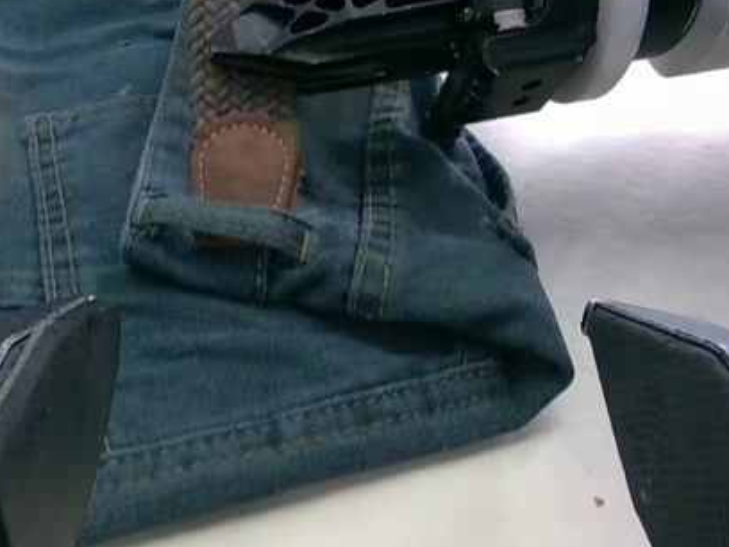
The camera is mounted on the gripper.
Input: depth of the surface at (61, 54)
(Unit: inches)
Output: 11.1 inches
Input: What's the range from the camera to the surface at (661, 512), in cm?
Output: 8.6 centimetres
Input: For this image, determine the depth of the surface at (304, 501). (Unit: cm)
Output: 18.1 centimetres
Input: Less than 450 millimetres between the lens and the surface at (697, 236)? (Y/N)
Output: Y
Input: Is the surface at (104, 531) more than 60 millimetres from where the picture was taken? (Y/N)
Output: Y
